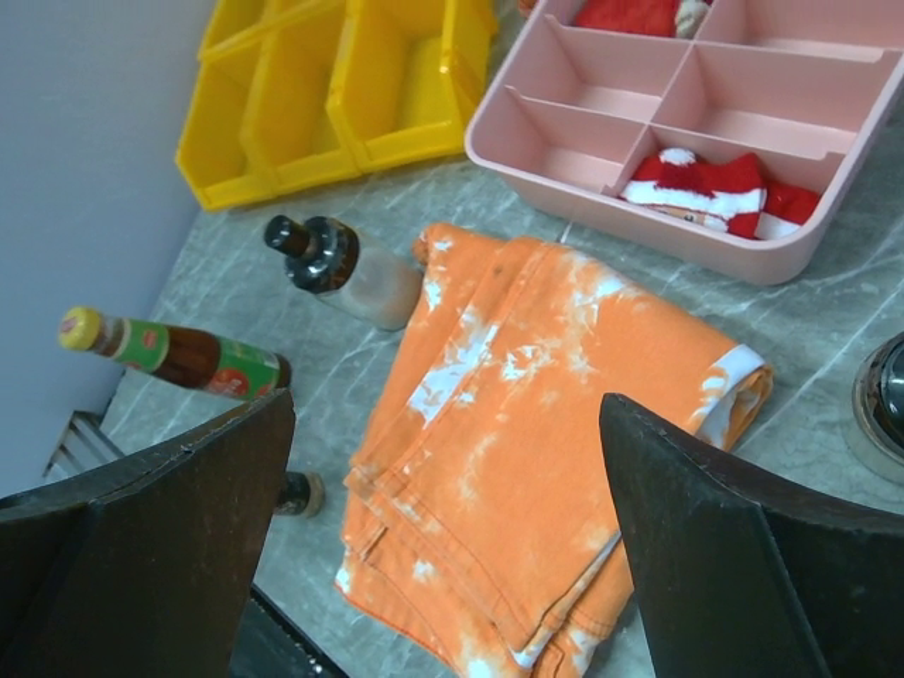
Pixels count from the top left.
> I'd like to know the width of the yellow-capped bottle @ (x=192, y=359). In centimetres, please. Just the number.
4
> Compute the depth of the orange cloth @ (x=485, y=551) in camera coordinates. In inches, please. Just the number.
14
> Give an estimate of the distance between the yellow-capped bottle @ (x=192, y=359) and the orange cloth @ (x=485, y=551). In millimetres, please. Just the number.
284
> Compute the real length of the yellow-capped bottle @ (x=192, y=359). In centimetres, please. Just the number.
19
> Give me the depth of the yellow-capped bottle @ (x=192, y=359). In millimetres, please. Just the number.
458
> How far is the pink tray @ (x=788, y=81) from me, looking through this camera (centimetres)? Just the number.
33
